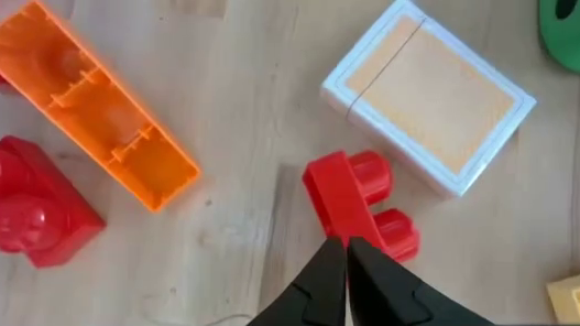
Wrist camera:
Guess how far the orange block at [31, 49] is from the lens. Report lengths in cm. Return JSON.
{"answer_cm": 15.1}
Guess how far the red block at [347, 182] is from the lens. Report lengths in cm. Return JSON.
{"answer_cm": 16.2}
Which direction, left or right, aligns the end effector with the orange block at [31, 49]? Return JSON.
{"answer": "left"}
Based on the hand-eye camera, up or down to aim at the orange block at [31, 49]? Return JSON.
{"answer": "up"}
